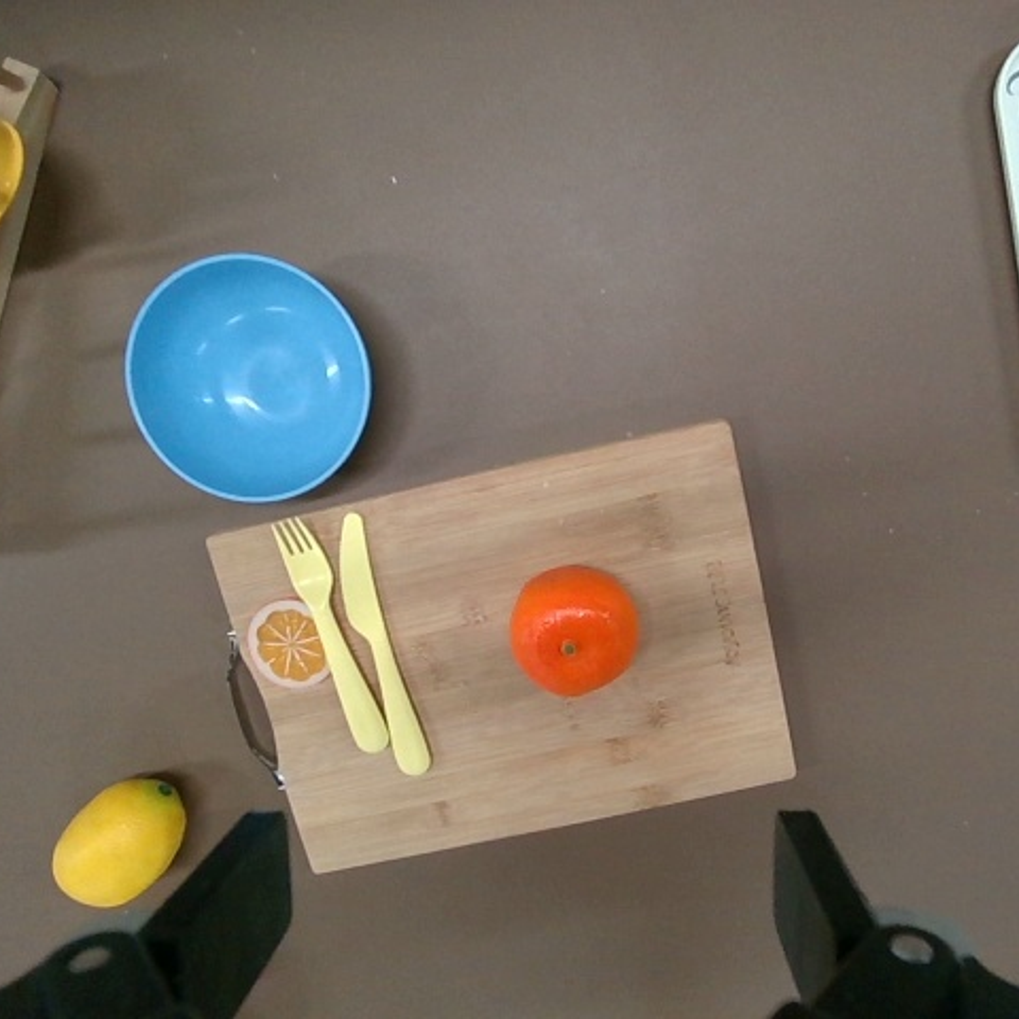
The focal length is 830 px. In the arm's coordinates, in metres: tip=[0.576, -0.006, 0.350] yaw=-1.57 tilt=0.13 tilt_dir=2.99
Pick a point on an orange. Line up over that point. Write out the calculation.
Orange: pixel (576, 629)
Going straight down, the gripper lands at: (579, 501)
Gap right in the picture ≈ -0.001 m
Gap up in the picture ≈ -0.061 m
Picture right, in the arm's axes = (cos(yaw), sin(yaw)) = (cos(-1.57), sin(-1.57)) = (0.001, -1.000)
Picture up, in the arm's axes = (-sin(yaw), cos(yaw)) = (1.000, 0.001)
Move = gap right × picture right + gap up × picture up = -0.001 × (0.001, -1.000) + (-0.061) × (1.000, 0.001) = (-0.061, 0.001) m
Goal = tip + move = (0.576, -0.006) + (-0.061, 0.001) = (0.515, -0.005) m
Distance to move = √((-0.061)² + 0.001²) = 0.061 m
Lined up before the move (within 0.02 m)? 0.061 ≥ 0.02, so no
